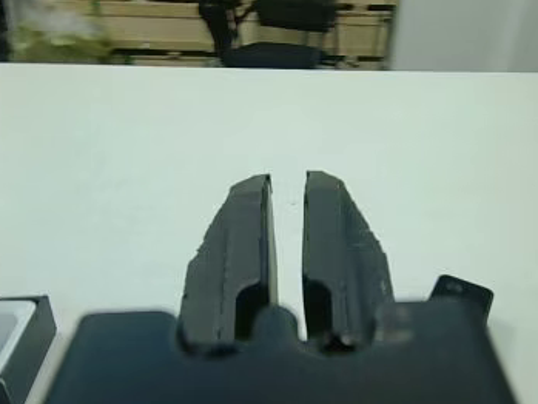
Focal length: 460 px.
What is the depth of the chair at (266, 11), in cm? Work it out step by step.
Actual size ≈ 66.9 cm
Endpoints: (201, 14), (335, 8)
Apparent size = sqrt((335 - 201)^2 + (14 - 8)^2) = 134 px
Depth = focal length * actual size / apparent size = 460 * 66.9 / 134 = 229.7 cm
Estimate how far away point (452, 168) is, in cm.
39.4
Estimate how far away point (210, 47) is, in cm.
252.4
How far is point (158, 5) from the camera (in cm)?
244.8
